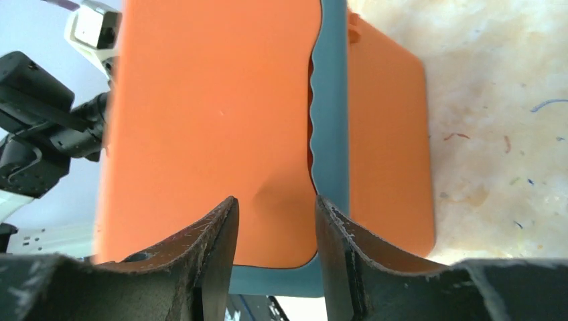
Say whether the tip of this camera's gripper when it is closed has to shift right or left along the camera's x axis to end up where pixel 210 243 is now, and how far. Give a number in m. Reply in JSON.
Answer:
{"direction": "left", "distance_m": 0.019}

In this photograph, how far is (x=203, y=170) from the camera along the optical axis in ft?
0.521

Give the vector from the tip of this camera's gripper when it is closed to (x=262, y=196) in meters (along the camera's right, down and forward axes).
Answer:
(-0.008, -0.002, 0.009)

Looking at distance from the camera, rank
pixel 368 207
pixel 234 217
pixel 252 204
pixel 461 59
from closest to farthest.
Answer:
pixel 234 217 → pixel 252 204 → pixel 368 207 → pixel 461 59

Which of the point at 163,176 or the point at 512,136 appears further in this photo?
the point at 512,136

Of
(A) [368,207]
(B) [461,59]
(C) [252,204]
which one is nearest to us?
(C) [252,204]

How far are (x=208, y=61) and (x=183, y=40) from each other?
2.1 centimetres

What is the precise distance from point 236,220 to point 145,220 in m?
0.055

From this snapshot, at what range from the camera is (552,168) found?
206mm

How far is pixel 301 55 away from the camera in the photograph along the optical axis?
0.171 m

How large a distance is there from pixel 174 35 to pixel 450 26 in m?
0.255

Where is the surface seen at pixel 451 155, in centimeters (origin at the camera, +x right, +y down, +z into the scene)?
(15.3, -0.6, 26.3)

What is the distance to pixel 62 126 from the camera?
1.075ft

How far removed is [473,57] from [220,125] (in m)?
0.238

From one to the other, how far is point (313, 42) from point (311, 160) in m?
0.071

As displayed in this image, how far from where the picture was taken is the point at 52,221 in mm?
750

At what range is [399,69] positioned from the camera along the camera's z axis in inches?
9.95

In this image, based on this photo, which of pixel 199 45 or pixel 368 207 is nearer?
pixel 199 45

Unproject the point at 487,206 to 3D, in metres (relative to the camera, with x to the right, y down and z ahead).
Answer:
(0.167, 0.037, 0.236)

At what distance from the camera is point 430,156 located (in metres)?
0.278

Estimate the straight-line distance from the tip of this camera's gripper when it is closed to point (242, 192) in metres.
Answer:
0.022

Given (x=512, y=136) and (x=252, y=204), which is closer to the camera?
(x=252, y=204)

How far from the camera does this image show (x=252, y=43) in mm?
170

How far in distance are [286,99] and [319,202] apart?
0.065 metres

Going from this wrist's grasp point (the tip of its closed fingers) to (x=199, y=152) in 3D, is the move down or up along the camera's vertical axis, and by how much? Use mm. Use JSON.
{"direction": "up", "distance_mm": 26}

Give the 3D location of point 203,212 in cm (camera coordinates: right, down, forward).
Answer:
(-4.4, 2.7, 15.7)

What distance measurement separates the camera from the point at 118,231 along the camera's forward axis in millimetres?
152
